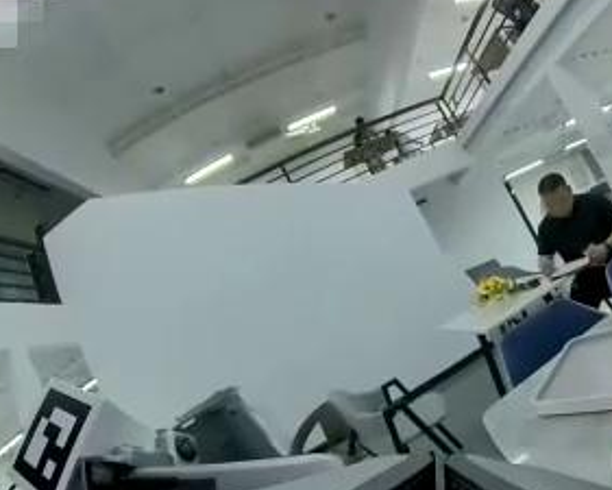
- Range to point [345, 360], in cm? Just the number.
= 293.2
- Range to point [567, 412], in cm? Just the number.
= 39.5
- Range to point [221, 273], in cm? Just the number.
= 313.7
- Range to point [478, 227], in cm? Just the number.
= 455.2
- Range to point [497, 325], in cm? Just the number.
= 121.9
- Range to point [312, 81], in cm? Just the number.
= 534.4
